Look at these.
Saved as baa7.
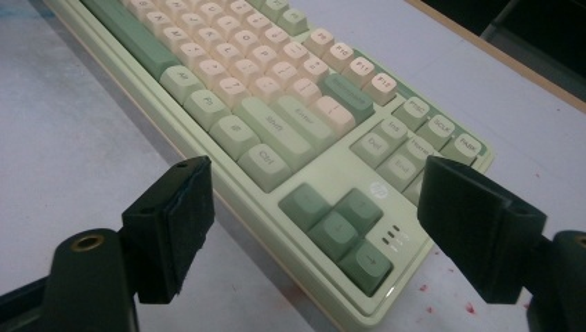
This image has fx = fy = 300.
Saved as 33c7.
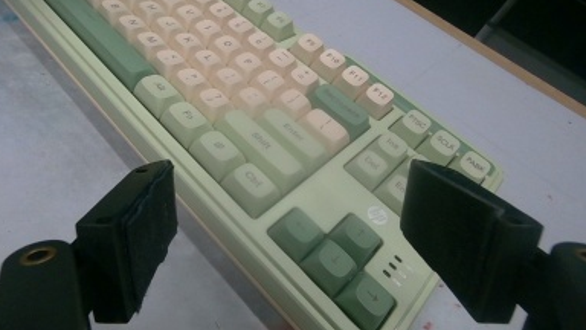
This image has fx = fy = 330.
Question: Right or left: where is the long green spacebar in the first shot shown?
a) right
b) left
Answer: b

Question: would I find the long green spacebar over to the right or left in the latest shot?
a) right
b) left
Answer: b

